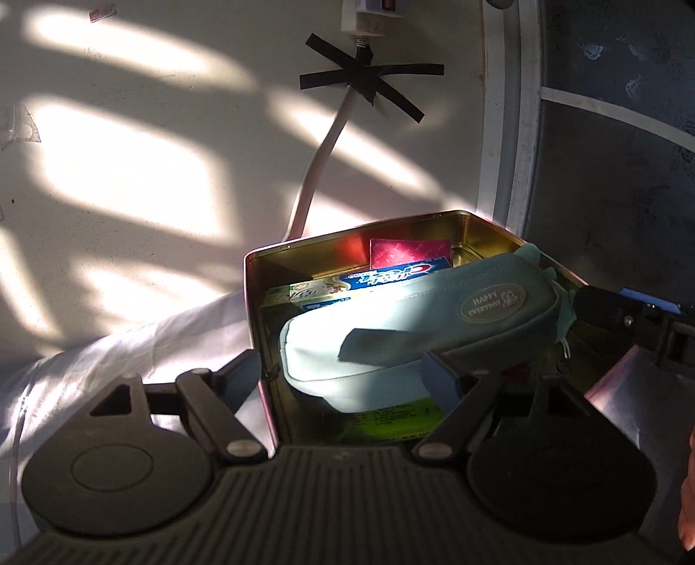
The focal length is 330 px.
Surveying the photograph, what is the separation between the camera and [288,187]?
0.392 metres

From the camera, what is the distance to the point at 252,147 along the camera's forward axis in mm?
345

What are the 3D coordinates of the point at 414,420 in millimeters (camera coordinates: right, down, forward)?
(51, 96, 203)

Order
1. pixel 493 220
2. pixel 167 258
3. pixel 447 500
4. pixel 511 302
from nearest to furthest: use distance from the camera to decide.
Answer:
pixel 447 500 → pixel 511 302 → pixel 167 258 → pixel 493 220

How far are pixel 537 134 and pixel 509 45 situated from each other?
163 mm

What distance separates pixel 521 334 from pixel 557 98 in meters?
0.445

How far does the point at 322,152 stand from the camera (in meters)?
0.388

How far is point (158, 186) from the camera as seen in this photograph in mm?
313

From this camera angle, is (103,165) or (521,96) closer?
(103,165)

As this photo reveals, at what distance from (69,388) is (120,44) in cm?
38.5

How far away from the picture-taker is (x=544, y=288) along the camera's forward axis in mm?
208

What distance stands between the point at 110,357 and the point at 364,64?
0.478 meters

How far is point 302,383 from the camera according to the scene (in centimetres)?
20.8

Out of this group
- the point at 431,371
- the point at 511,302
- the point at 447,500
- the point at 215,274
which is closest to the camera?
the point at 447,500

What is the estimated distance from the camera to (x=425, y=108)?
42.2cm

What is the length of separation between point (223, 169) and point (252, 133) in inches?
2.11

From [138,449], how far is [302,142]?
37.8 cm

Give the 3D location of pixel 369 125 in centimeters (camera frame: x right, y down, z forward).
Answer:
(4.1, -20.5, 39.9)

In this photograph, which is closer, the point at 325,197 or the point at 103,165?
the point at 103,165

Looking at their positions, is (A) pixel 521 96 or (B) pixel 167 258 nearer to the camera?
(B) pixel 167 258

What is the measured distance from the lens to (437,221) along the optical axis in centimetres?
41.0

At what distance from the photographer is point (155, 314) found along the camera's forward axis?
380 millimetres

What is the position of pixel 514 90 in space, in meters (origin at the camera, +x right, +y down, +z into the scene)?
(0.298, -0.319, 0.420)
